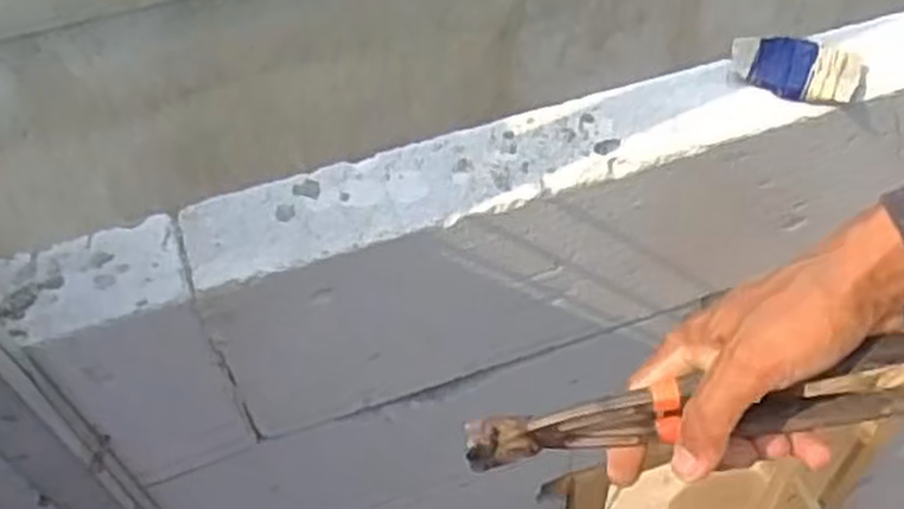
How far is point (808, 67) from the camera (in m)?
0.633
